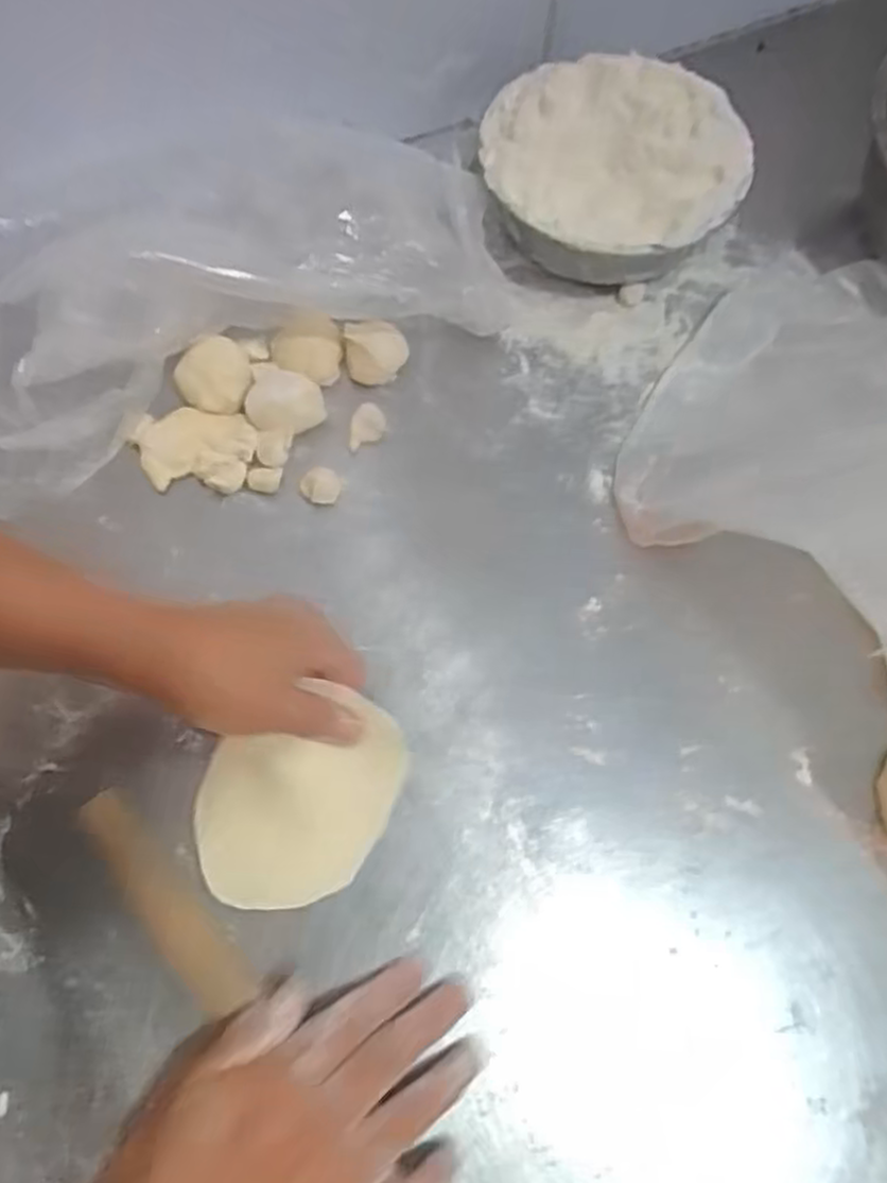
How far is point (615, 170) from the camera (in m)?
0.49
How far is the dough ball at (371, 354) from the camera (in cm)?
52.0
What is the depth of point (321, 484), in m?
0.48
